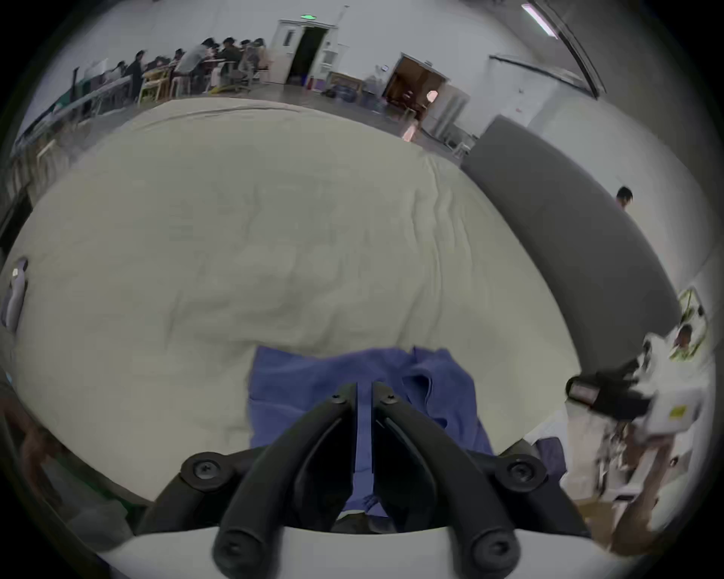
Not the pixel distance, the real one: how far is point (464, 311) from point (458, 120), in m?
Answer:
8.24
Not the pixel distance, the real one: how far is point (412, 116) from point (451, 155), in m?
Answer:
3.27
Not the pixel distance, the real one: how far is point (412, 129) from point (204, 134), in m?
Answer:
6.20
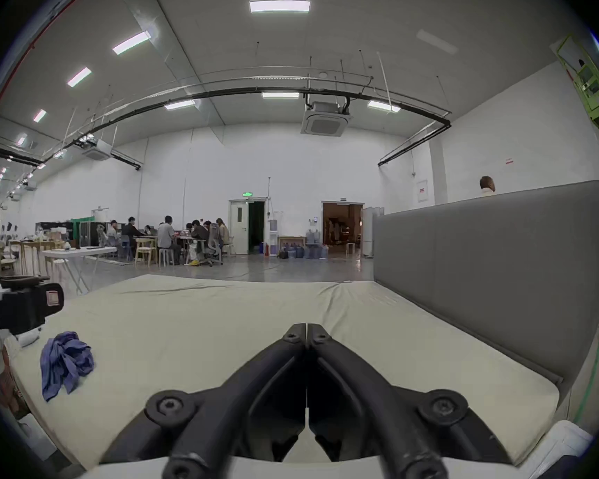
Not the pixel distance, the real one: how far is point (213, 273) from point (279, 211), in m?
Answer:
3.92
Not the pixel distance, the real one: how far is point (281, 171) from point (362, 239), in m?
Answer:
4.04
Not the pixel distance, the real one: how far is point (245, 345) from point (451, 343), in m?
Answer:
0.70
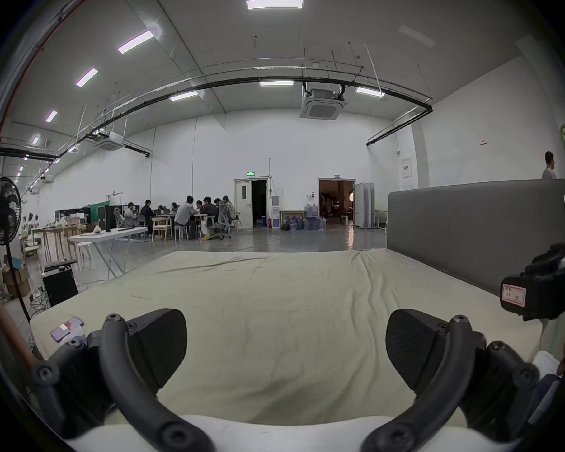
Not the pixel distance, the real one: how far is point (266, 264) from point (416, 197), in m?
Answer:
1.15
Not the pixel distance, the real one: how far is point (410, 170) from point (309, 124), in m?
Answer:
5.02
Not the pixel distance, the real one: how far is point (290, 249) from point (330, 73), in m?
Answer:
5.42
